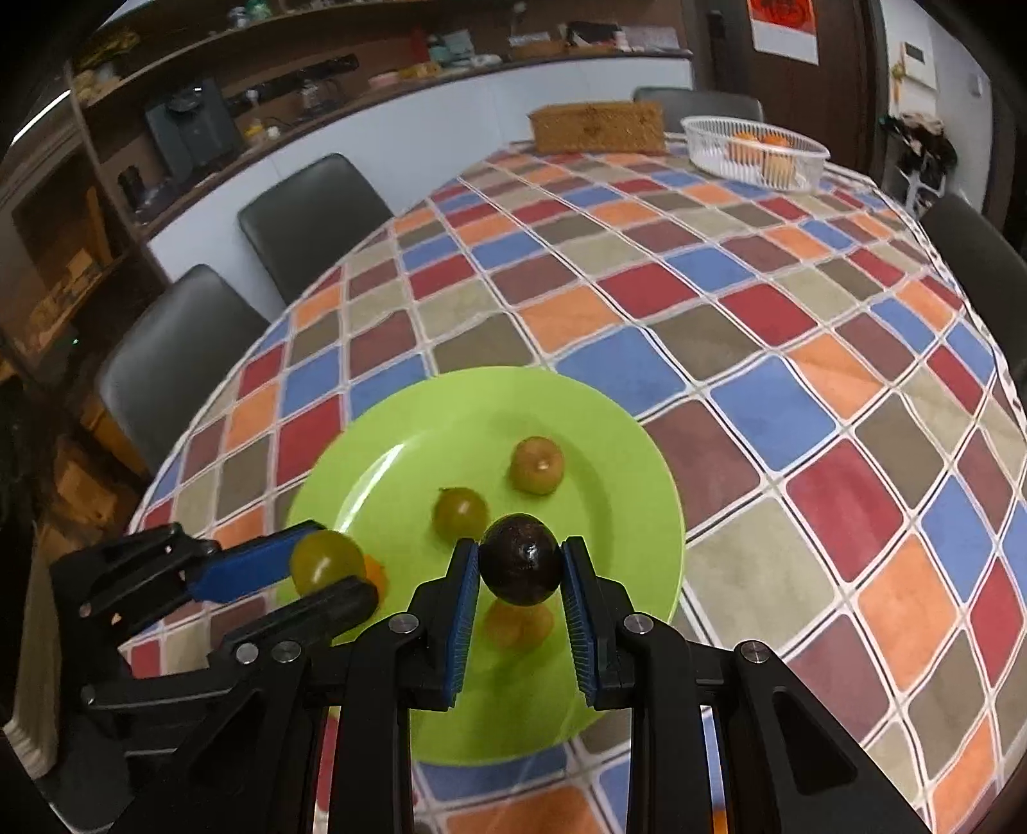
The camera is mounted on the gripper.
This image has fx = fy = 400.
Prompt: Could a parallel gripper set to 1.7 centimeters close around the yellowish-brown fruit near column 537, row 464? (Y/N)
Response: N

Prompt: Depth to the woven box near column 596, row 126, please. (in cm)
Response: around 54.8 centimeters

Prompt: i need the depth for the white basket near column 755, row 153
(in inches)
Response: around 15.2 inches

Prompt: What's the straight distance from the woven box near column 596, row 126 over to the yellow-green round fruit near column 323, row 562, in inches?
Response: around 30.9 inches

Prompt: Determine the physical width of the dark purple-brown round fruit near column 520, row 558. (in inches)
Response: around 1.1 inches

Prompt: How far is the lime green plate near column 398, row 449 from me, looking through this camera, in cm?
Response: around 23.8 centimeters

